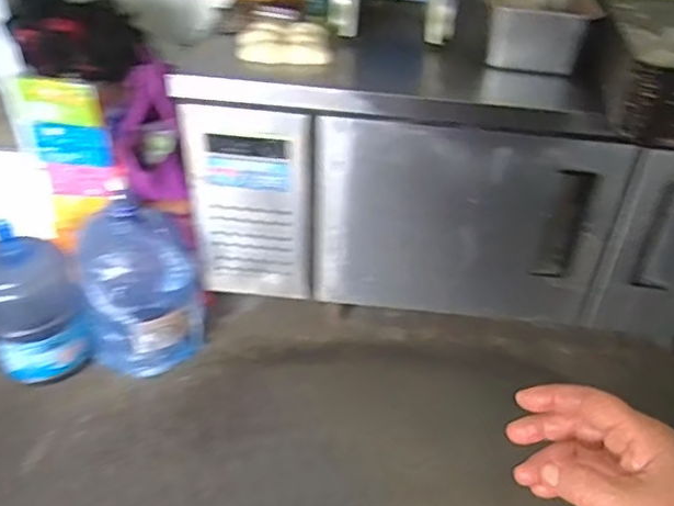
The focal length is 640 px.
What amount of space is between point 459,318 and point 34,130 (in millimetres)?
1249

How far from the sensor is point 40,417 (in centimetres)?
167.2

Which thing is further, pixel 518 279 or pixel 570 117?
pixel 518 279

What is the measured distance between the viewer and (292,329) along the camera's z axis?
1.97 meters

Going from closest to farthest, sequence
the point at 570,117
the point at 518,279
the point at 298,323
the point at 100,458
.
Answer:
the point at 570,117, the point at 100,458, the point at 518,279, the point at 298,323

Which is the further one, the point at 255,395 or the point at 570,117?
the point at 255,395

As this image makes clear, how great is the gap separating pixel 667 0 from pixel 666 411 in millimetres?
1203

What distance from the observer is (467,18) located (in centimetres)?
149.7

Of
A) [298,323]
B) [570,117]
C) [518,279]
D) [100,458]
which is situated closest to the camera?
[570,117]

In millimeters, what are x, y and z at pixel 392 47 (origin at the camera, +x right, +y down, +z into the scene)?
(164, -591, 1853)

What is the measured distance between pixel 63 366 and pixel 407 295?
92.7cm

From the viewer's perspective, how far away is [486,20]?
1.45 m

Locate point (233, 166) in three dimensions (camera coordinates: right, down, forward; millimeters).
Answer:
(-243, -207, 1562)

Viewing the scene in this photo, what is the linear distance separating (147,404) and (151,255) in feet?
1.45

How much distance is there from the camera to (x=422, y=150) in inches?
59.41

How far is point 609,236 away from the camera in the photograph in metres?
1.56

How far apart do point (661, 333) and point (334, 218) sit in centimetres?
101.5

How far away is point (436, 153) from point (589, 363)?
2.855 feet

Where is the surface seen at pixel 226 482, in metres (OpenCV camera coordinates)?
(-0.256, 0.536, 1.522)

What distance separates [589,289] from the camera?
5.496ft

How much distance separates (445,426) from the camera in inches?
60.04

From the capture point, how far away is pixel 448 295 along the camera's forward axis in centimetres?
180.5

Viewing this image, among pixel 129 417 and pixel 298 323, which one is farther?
pixel 298 323
